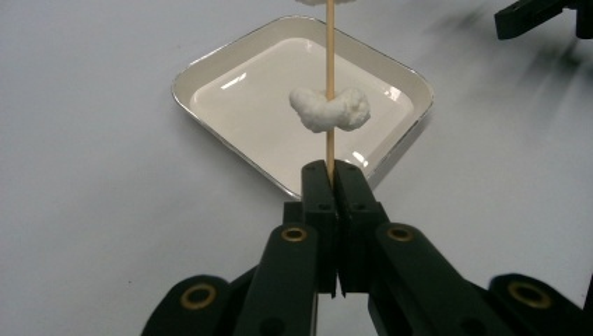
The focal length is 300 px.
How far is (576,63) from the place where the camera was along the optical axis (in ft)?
0.972

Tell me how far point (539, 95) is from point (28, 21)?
0.449 meters

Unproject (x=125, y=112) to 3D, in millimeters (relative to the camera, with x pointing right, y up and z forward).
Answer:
(-121, 39, 213)

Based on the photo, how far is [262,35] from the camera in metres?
0.256

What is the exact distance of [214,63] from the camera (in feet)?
0.760

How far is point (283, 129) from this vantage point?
21.4 cm

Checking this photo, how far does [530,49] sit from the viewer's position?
0.306m

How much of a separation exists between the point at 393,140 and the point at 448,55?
13.7 cm

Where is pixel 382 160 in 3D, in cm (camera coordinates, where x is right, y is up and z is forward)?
(5.2, 0.5, 18.4)

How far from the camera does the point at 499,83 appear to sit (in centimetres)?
27.0

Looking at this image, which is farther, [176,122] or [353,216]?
[176,122]

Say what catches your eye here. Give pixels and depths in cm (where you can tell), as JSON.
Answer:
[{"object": "cream square tray", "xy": [210, 66], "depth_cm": 23.0}, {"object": "thin wooden skewer", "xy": [329, 63]}]

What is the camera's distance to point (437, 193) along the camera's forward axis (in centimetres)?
19.7

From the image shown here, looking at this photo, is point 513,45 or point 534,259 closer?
point 534,259

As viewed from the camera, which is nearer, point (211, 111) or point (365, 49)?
point (211, 111)

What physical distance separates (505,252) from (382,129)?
10.8cm

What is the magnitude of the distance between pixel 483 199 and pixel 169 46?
269 millimetres

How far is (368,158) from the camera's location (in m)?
0.205
